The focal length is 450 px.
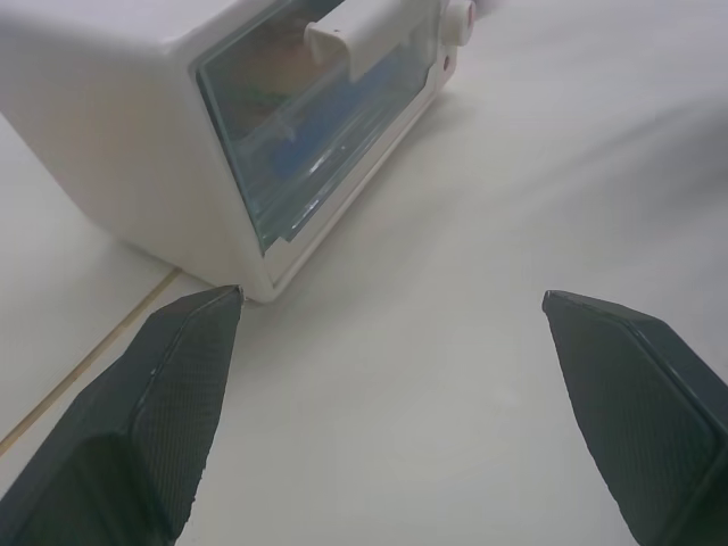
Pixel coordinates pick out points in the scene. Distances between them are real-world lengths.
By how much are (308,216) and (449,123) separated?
18.0 cm

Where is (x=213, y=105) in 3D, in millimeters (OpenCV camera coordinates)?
(-62, -69, 182)

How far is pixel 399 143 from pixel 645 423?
1.150ft

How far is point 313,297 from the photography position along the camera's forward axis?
0.297m

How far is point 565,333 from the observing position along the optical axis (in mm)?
94

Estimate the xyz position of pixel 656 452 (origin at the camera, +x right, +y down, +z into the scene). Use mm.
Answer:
(43, 26, 65)

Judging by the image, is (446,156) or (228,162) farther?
(446,156)

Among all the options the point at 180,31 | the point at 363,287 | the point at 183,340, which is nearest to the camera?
the point at 183,340

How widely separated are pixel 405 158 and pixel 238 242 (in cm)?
18.7

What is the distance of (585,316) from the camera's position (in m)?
0.086

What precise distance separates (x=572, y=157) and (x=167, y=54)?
0.308m

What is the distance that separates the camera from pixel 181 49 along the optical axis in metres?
0.160

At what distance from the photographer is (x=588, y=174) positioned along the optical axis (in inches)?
13.47

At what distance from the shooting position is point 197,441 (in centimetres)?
7.4

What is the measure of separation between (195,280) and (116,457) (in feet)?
0.942

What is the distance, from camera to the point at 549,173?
34.8 cm

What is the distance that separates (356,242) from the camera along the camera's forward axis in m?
0.323

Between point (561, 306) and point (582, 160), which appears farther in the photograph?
point (582, 160)

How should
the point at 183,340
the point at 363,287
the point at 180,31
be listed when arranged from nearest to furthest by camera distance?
the point at 183,340, the point at 180,31, the point at 363,287

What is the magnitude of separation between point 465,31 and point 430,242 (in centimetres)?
19.3

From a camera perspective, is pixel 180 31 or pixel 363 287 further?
pixel 363 287

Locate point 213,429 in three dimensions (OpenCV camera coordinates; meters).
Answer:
(-0.028, 0.029, 0.082)

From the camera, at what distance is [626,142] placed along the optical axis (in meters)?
0.358
